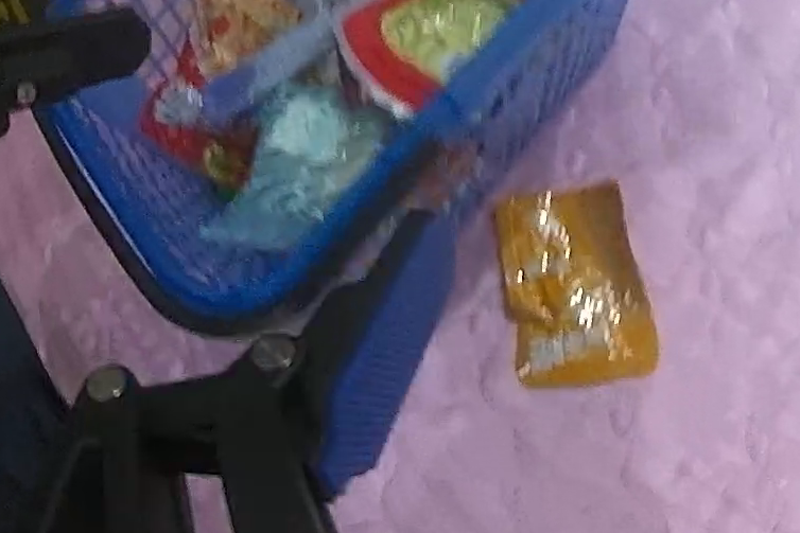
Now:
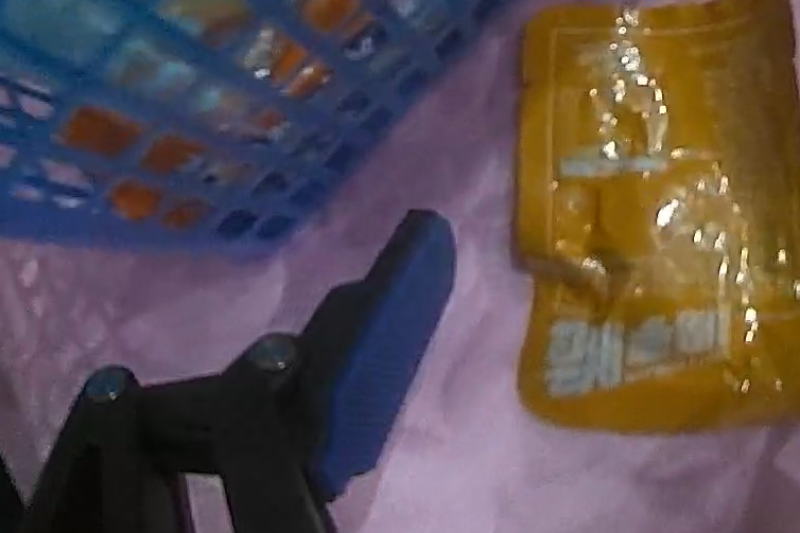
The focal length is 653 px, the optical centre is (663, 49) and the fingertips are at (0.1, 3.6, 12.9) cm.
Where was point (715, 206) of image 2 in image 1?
[595, 283]
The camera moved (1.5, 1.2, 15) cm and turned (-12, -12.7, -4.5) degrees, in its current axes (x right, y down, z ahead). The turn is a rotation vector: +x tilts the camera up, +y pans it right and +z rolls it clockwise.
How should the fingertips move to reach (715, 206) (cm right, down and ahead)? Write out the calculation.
Same point in image 1: (595, 283)
Lens distortion: too large to triangulate
Estimated depth ≈ 11.4 cm
Right of the camera = (x - centre x) × depth / focal length = (715 - 663) × 11.4 / 653 = 0.9 cm
Down from the camera = (y - centre y) × depth / focal length = (206 - 49) × 11.4 / 653 = 2.7 cm
Offset = (right, down, depth) - fingertips = (0.9, 2.7, 11.4) - (0.1, 3.6, 12.9) = (0.8, -0.9, -1.5) cm
Between the fingers? maybe
